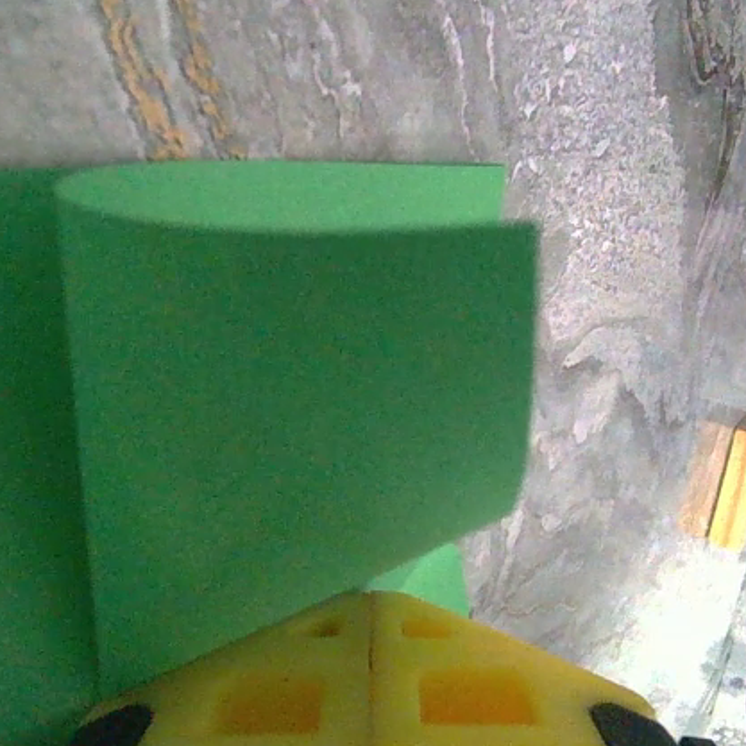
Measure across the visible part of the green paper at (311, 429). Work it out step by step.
Real span ≈ 4.7 cm
Edge pixels: (292, 163), (324, 596)
Span in pixels = √((324 - 292)² + (596 - 163)²) = 434 px
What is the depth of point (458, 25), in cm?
8.2
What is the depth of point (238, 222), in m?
0.061
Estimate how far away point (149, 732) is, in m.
0.060
